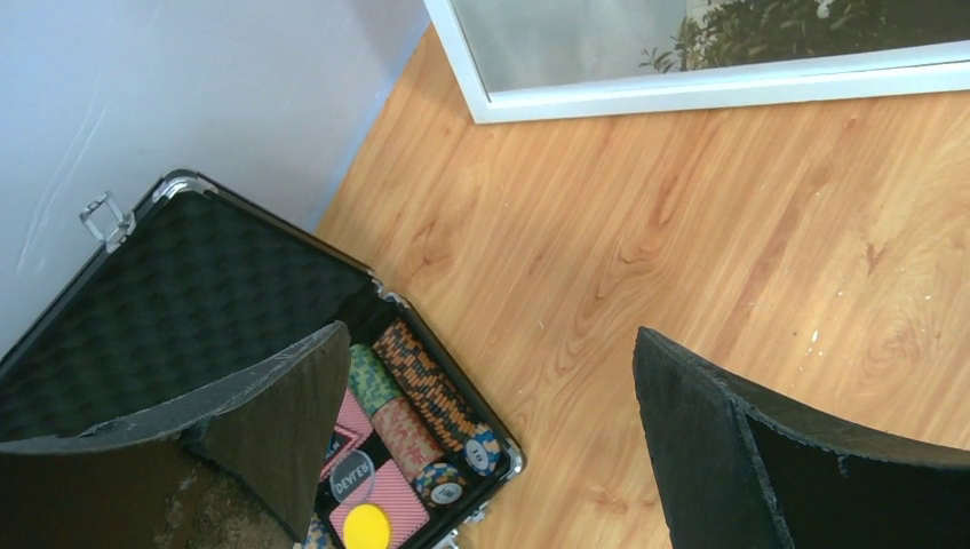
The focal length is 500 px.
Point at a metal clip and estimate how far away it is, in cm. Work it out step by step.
Position in the image: (122, 229)
Endpoints: (90, 203), (125, 237)
Size in pixels = √((125 - 90)² + (237 - 203)²) = 49 px
Physical size ≈ 3.3 cm
Distance = focal length · physical size / size in pixels = 500 · 3.3 / 49 = 33.7 cm
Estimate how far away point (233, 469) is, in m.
0.082
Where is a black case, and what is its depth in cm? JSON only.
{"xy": [207, 285], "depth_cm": 39.0}
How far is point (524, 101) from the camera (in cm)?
49.1
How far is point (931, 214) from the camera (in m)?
0.368
